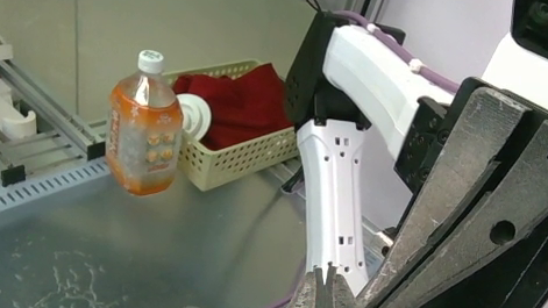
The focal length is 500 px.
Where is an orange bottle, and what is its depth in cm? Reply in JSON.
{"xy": [146, 110], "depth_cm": 63.7}
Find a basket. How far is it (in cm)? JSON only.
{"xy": [211, 169], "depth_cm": 74.8}
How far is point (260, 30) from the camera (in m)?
1.09
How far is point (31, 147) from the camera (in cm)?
72.7
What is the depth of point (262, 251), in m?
0.73
